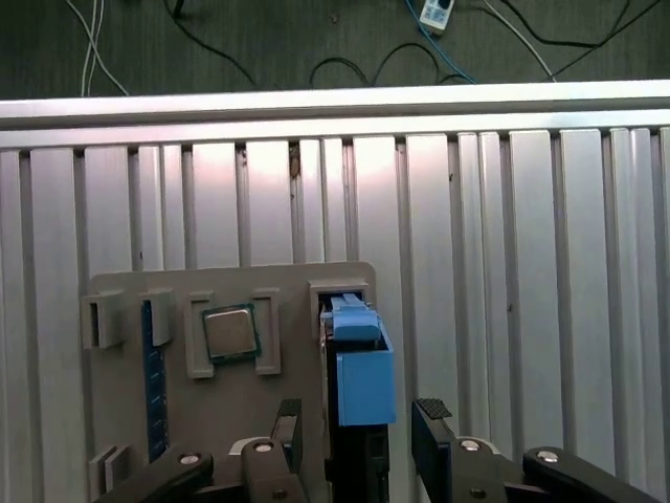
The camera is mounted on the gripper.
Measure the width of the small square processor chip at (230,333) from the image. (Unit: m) 0.035 meters, roughly.
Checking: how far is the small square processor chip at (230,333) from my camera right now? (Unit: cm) I'd say 28.7 centimeters.
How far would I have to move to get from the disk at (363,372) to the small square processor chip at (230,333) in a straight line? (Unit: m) roughly 0.160 meters
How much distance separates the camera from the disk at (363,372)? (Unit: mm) Somewhere near 150 millimeters.
